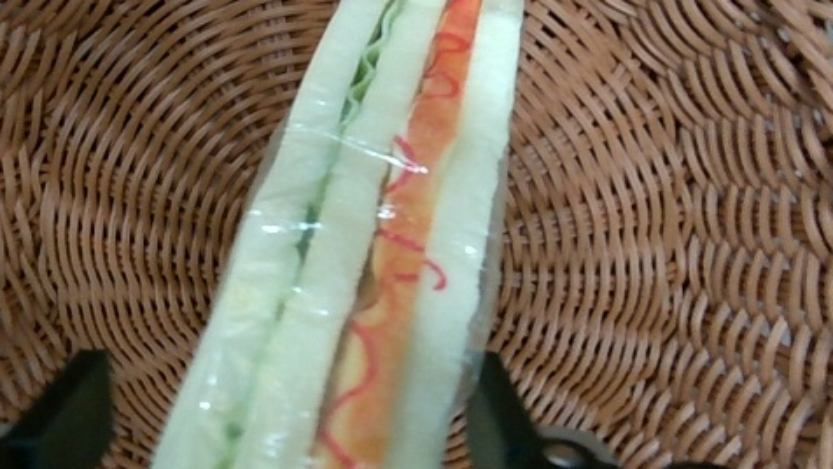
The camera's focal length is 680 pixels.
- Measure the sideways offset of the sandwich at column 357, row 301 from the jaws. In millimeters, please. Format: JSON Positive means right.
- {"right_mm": 15}
